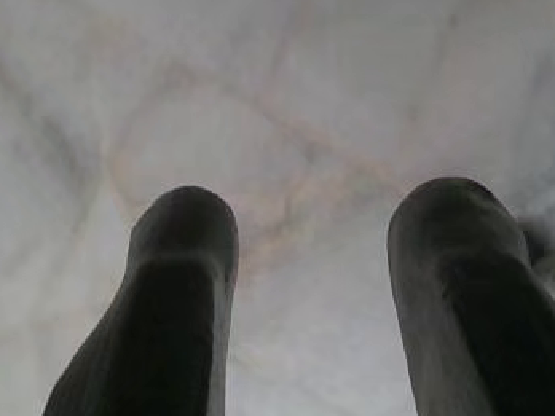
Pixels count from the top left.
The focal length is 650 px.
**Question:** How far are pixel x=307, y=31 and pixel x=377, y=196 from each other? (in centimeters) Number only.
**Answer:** 16.9

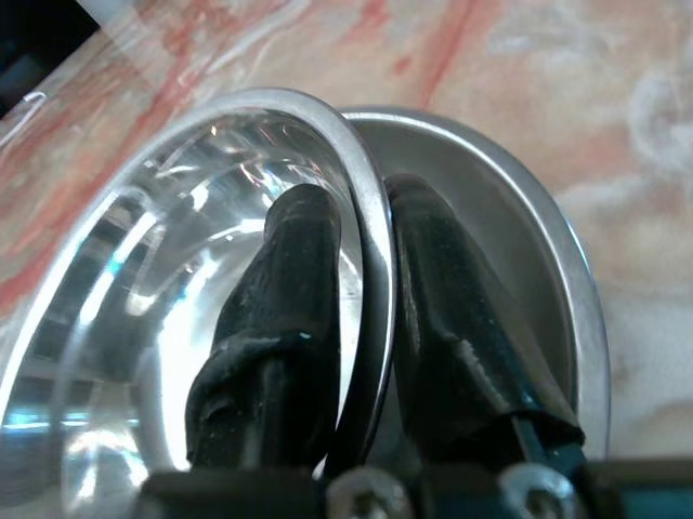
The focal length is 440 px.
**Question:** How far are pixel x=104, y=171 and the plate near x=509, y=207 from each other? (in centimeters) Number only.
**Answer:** 32.1

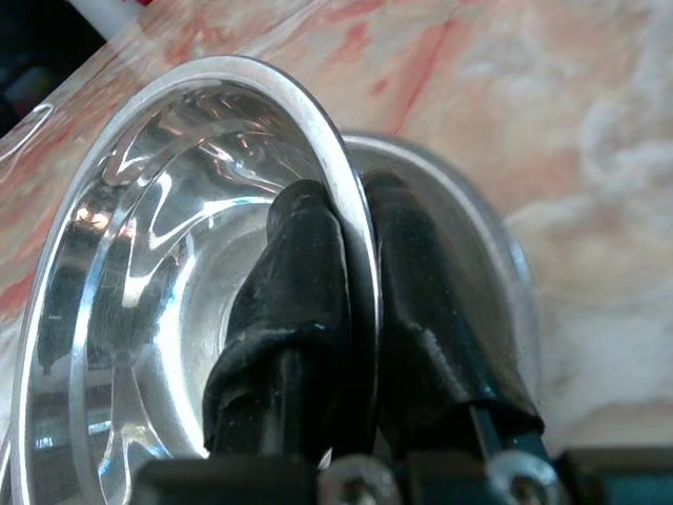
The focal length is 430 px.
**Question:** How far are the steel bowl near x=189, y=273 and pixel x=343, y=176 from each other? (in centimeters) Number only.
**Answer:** 10.2

